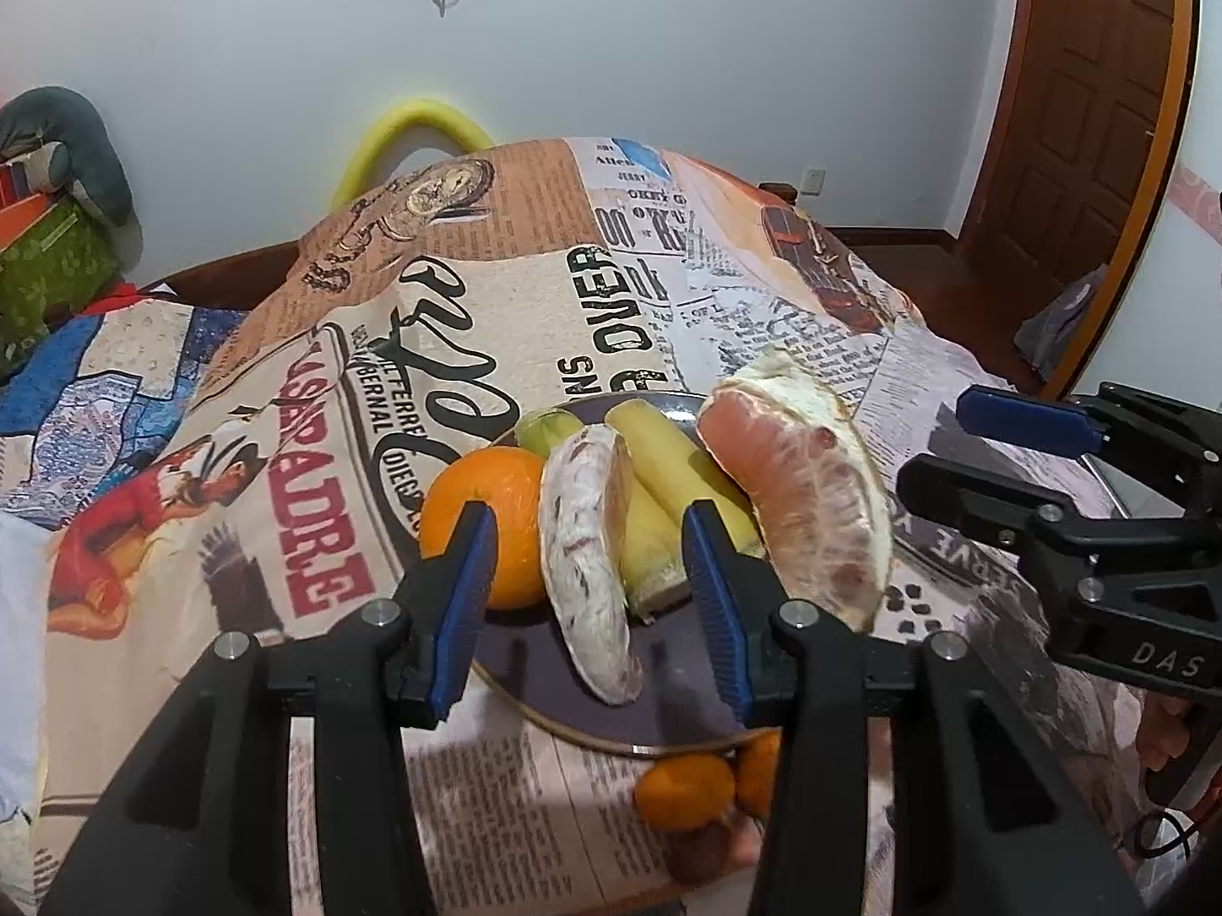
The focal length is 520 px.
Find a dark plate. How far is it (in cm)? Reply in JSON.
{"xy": [592, 739], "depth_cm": 14.4}
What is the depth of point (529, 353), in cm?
34.9
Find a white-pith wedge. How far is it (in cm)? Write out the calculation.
Position in the image: (588, 557)
Endpoints: (541, 567), (620, 563)
Apparent span = √((620 - 541)² + (567 - 563)²) = 79 px
Physical span ≈ 2.5 cm
Depth = focal length × physical span / apparent span = 520 × 2.5 / 79 = 16.5 cm
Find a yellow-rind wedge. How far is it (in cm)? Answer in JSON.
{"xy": [803, 481], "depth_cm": 18.0}
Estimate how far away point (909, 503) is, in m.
0.124
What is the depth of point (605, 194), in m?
0.501
